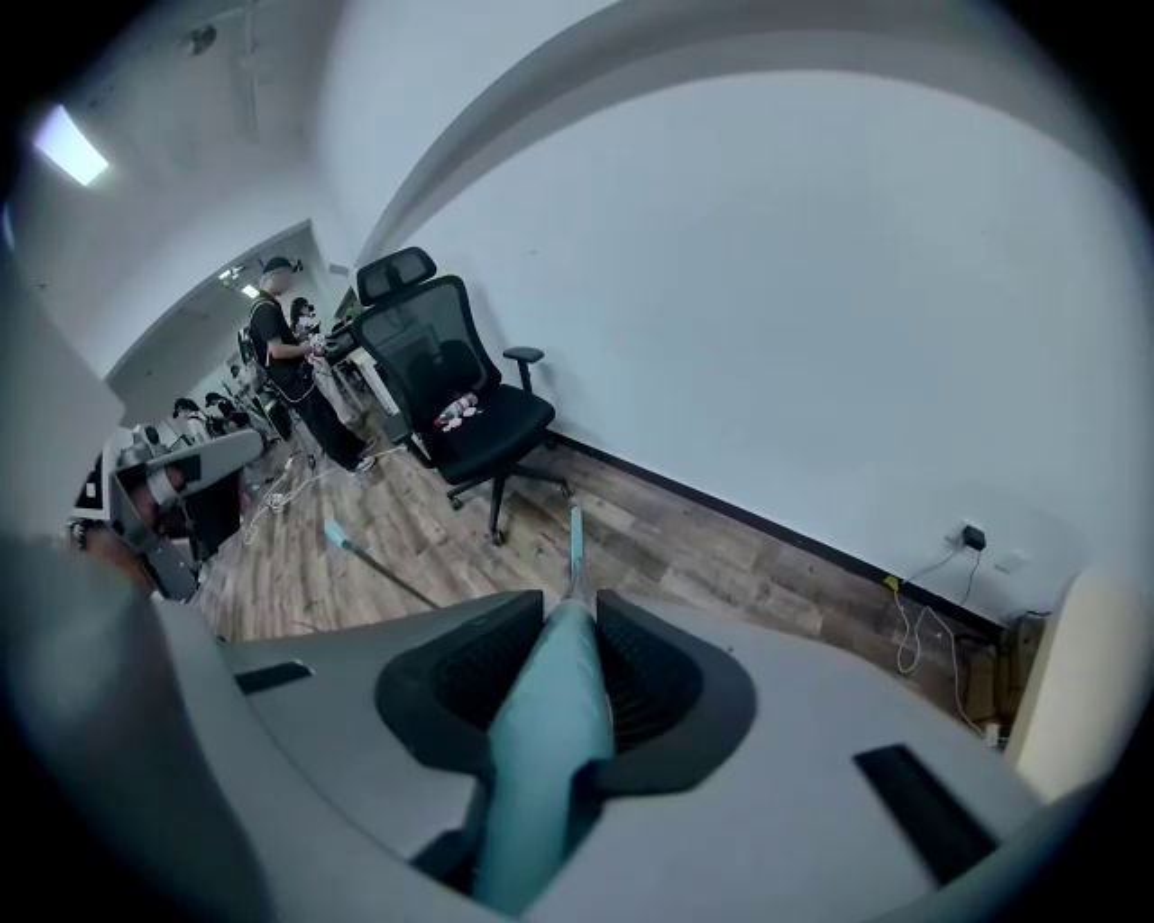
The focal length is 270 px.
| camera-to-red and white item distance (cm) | 116.8 |
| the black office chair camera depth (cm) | 103.4 |
